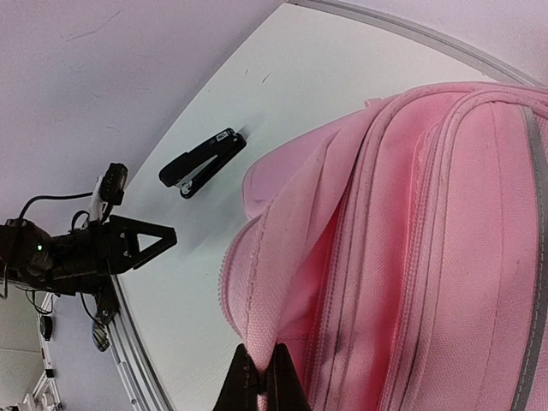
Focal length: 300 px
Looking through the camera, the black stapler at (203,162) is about forty-eight centimetres away.
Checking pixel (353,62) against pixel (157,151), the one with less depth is pixel (353,62).
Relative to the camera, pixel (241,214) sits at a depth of forty-four centimetres.
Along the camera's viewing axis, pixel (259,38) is fifty-seven centimetres out.
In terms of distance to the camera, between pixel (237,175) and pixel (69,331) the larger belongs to pixel (69,331).
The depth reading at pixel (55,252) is twenty-nine centimetres.
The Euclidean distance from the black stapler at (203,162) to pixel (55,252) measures twenty-seven centimetres.
